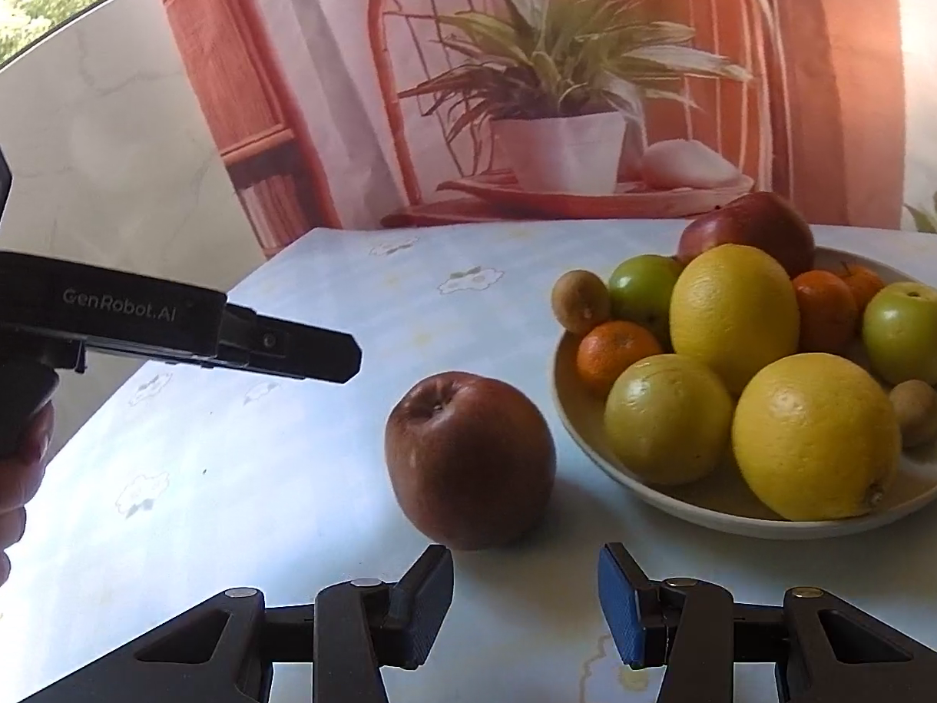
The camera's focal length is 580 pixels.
1. In image pixel coordinates, with x growing rightward, does the brown apple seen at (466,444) have a larger x value than the round orange seen at (611,347)?
No.
2. Suppose a fan blew on the round orange seen at (611,347) from the side that faces the centre of the picture. Which way would it get pushed, left or right?
Right.
